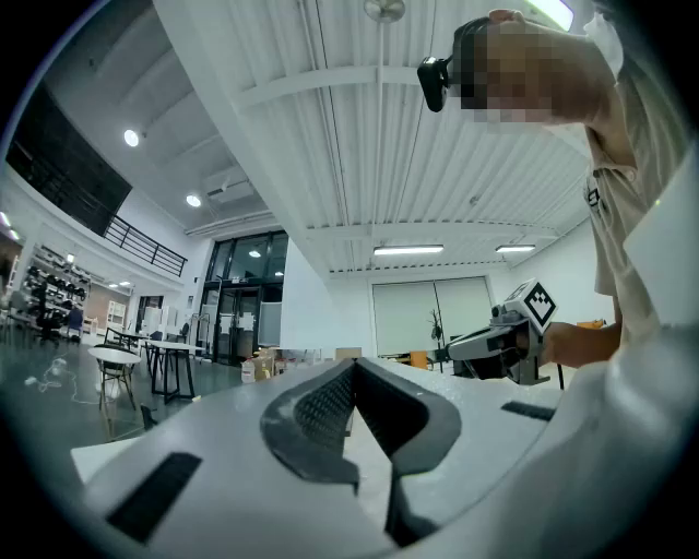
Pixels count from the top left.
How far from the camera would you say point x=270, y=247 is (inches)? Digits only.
214.5
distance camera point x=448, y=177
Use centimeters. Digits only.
164.6
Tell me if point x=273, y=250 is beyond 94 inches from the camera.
Yes
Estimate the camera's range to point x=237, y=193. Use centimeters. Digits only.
449.0
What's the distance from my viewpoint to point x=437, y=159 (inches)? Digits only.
57.1
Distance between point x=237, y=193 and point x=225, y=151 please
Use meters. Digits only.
1.494
